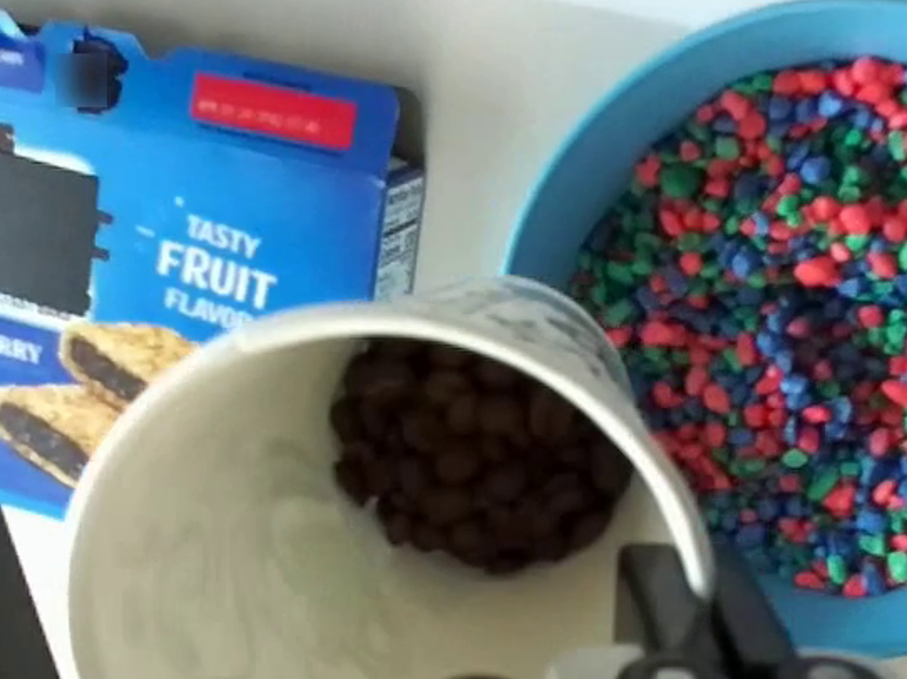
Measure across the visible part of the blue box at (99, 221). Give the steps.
True size ≈ 16.7 cm
Opposite edges: (44, 513), (135, 38)
Apparent size = √((135 - 44)² + (513 - 38)²) = 484 px
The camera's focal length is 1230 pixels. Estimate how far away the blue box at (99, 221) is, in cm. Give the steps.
Depth = focal length × true size / apparent size = 1230 × 16.7 / 484 = 42.4 cm
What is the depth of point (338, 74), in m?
0.395
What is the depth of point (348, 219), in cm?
36.8
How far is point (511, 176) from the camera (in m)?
0.391
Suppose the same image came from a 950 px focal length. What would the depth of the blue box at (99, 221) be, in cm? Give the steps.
Depth = focal length × true size / apparent size = 950 × 16.7 / 484 = 32.8 cm
